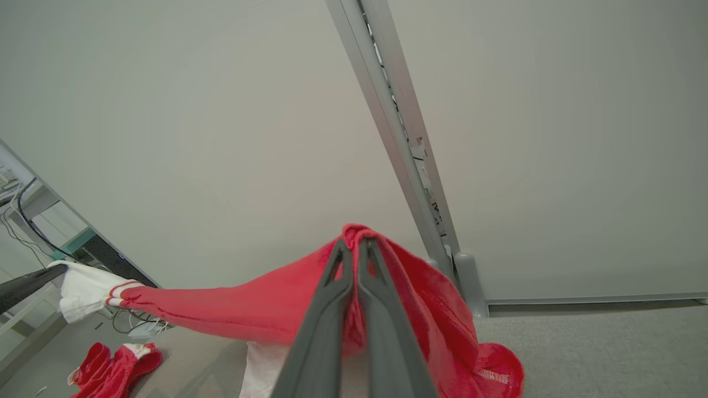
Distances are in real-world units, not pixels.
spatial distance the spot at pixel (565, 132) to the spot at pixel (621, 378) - 26.2 centimeters.
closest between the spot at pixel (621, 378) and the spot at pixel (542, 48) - The spot at pixel (621, 378).
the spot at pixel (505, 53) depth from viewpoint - 29.3 centimeters.
